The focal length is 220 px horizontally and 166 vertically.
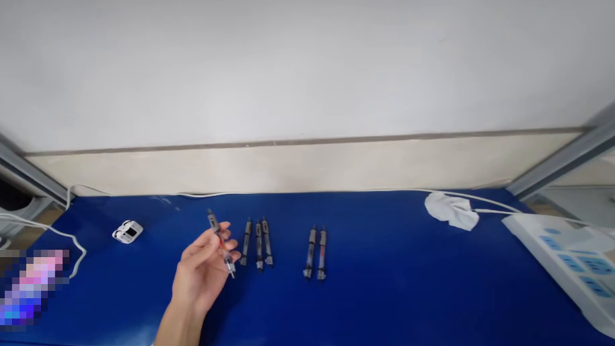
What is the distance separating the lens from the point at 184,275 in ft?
0.852

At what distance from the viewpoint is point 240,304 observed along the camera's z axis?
32.7cm

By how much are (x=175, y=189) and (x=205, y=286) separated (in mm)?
337

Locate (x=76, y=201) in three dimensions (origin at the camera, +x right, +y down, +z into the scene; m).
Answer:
(-0.654, 0.108, 0.458)

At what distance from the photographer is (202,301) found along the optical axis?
0.270 meters

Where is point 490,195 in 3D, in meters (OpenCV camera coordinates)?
(0.421, 0.076, 0.666)

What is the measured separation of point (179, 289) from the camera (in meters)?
0.255

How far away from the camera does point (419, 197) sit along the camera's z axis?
0.593 metres

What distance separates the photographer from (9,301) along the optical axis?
241 millimetres

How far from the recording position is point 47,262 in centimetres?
29.0

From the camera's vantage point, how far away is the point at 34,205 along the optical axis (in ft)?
1.347

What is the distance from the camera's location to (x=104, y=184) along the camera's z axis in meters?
0.454

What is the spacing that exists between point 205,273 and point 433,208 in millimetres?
503

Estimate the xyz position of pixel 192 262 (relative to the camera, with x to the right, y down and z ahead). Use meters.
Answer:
(-0.160, 0.169, 0.266)
